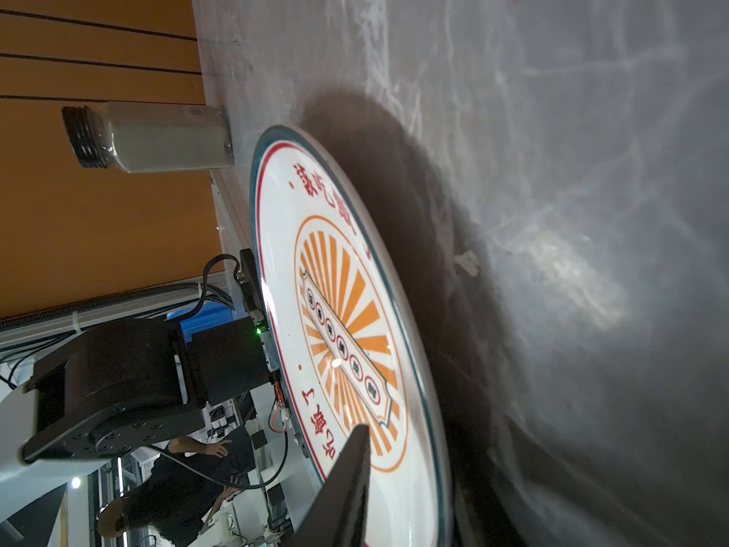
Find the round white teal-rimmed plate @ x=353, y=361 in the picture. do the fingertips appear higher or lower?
In the picture, the fingertips appear lower than the round white teal-rimmed plate @ x=353, y=361.
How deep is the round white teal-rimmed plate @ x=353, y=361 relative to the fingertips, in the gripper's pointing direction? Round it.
4 centimetres ahead.
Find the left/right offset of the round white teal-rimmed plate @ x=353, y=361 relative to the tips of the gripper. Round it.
2 centimetres left to line up with the round white teal-rimmed plate @ x=353, y=361.
